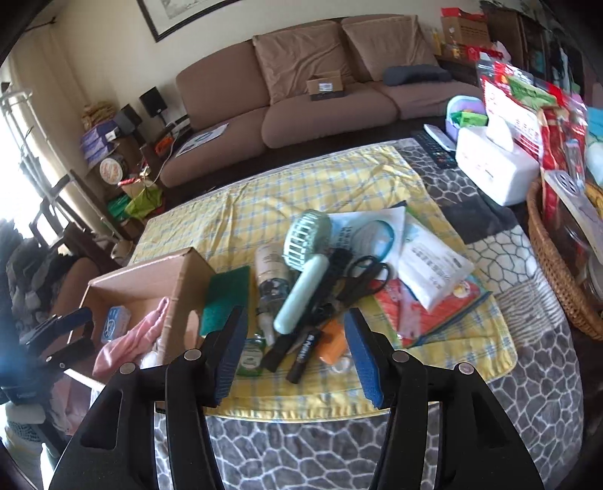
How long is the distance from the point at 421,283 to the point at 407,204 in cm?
16.9

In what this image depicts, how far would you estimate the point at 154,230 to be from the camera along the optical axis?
0.608 metres

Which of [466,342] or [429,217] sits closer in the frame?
[466,342]

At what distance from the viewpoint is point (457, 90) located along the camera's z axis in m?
0.759

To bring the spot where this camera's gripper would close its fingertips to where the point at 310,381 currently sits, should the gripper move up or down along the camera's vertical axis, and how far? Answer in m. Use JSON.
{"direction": "down", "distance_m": 0.119}

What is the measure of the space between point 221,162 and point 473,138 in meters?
1.021

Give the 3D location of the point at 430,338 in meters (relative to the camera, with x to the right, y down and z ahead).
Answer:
(0.158, 0.104, 0.226)

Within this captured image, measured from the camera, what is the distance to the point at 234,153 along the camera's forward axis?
0.999 meters

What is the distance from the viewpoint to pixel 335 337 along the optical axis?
0.259m

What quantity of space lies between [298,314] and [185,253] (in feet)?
0.618

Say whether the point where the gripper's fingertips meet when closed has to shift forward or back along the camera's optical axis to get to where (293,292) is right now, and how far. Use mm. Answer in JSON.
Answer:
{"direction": "forward", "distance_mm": 141}

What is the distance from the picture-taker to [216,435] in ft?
0.712

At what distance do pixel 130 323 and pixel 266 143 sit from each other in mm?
905

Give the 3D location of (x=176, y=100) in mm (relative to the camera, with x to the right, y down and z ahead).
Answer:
(-933, -1167, 1351)

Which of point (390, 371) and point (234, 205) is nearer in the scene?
point (390, 371)

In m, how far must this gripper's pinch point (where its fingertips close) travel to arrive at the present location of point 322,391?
0.164

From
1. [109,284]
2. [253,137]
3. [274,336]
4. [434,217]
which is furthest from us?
[253,137]

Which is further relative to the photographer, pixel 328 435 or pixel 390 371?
pixel 328 435

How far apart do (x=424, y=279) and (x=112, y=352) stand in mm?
515

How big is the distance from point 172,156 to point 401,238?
51.36 inches

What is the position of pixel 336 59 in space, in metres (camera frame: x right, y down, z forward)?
(0.243, -1.144, 1.032)

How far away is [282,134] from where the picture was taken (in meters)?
0.948

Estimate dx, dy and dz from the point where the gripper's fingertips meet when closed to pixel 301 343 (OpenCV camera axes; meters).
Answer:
(0.006, 0.080, 0.143)

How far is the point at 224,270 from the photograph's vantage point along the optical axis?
0.399m

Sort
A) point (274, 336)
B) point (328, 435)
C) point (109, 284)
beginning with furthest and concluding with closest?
1. point (109, 284)
2. point (274, 336)
3. point (328, 435)

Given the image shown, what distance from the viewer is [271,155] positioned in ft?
3.342

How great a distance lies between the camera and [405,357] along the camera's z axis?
0.253 ft
